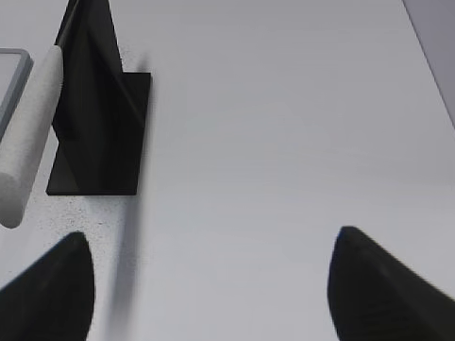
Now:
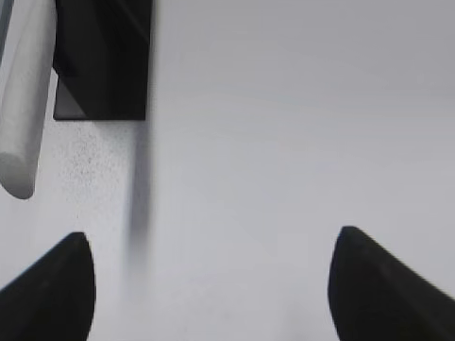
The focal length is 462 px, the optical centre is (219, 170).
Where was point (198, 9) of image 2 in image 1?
[192, 105]
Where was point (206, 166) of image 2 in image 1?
[195, 239]
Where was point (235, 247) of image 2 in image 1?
[224, 320]
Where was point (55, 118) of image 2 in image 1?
[47, 192]
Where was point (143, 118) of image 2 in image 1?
[133, 193]
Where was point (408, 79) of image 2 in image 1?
[387, 165]
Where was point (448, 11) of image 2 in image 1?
[418, 111]
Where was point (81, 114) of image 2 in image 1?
[74, 188]
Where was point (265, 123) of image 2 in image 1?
[254, 200]
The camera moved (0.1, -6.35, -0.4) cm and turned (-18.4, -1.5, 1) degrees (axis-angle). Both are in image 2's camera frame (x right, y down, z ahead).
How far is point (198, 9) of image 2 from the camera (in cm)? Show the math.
In image 1: (192, 105)
Lens distortion: small
Without the rotation = (192, 105) rotated by (18.4, 1.5, -1) degrees = (199, -59)
Parallax in y = -59 - 9 = -68 px
Pixels from centre = -59 - 170 = -229 px
Depth = (focal length · move down - pixels from centre · move ahead) / parallax = (462 · (-6.35) - (-229) · (-0.4)) / (-68) = (-2933.7 - 91.6) / (-68) = -3025.3 / (-68) = 44.5 cm
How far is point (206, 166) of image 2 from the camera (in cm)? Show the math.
In image 1: (195, 239)
Lens distortion: small
Without the rotation = (195, 239) rotated by (18.4, 1.5, -1) degrees = (207, 90)
Parallax in y = 90 - 166 = -76 px
Pixels from centre = 90 - 170 = -80 px
Depth = (focal length · move down - pixels from centre · move ahead) / parallax = (462 · (-6.35) - (-80) · (-0.4)) / (-76) = (-2933.7 - 32) / (-76) = -2965.7 / (-76) = 39.0 cm
